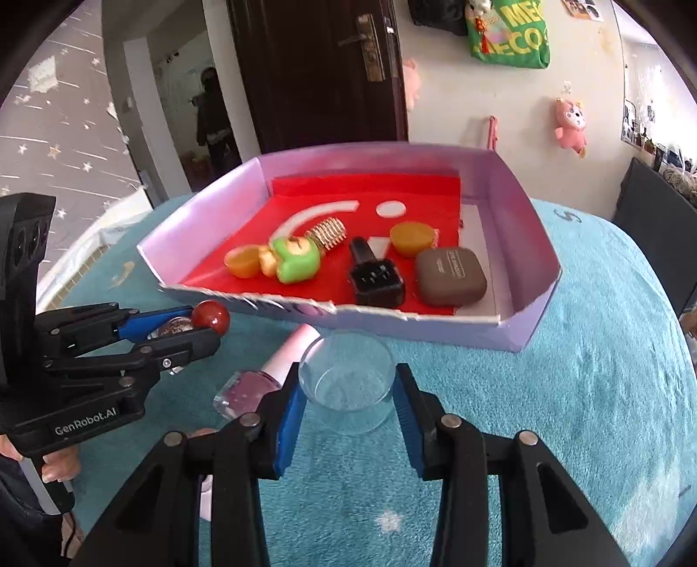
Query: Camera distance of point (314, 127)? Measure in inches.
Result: 35.9 inches.
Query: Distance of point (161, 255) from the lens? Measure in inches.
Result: 8.4 inches.
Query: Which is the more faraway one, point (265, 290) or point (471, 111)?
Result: Point (471, 111).
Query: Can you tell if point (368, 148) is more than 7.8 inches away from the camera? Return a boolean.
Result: True
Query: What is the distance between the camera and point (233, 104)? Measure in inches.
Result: 41.9 inches.
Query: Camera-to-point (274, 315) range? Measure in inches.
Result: 7.1 inches.
